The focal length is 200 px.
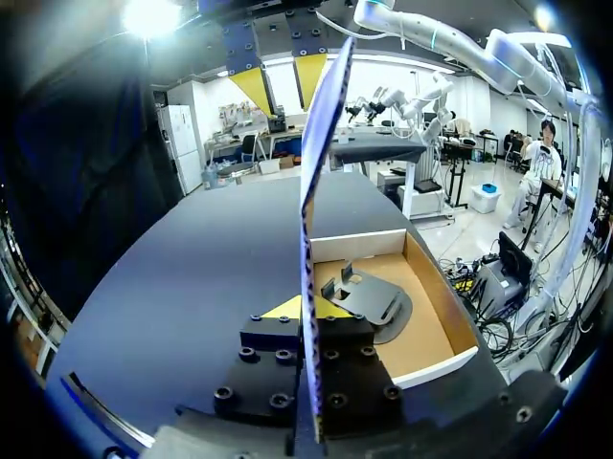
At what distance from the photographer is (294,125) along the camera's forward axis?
426.2cm

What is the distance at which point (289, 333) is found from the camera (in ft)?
0.240

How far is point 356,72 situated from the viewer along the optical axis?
3640mm

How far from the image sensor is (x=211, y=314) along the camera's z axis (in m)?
0.217

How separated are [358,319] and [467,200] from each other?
2.811 meters

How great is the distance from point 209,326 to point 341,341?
7.79 inches

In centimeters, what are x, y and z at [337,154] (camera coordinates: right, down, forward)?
(18.7, -44.8, 122.4)

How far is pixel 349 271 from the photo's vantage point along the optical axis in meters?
0.232

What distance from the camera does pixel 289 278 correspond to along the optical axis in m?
0.264

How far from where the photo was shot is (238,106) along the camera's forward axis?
410.6 cm

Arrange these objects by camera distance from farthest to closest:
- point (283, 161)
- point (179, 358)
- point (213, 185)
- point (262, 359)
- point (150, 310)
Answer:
point (283, 161) → point (213, 185) → point (150, 310) → point (179, 358) → point (262, 359)

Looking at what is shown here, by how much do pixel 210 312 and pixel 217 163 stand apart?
4310 mm

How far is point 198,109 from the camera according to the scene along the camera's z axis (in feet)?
12.092

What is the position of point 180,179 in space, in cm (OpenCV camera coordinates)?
(-251.8, -90.0, 335.9)

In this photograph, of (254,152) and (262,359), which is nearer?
(262,359)

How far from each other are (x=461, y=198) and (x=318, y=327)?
9.246 feet

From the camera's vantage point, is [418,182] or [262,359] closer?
[262,359]

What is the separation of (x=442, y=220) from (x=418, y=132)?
2.986 ft

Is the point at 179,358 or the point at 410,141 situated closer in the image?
the point at 179,358

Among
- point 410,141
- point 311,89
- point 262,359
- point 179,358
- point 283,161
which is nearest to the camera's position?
point 262,359

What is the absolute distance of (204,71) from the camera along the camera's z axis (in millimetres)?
3272

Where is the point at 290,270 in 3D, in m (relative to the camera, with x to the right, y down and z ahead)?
(-0.025, 0.064, 0.280)

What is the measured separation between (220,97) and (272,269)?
5.332 meters
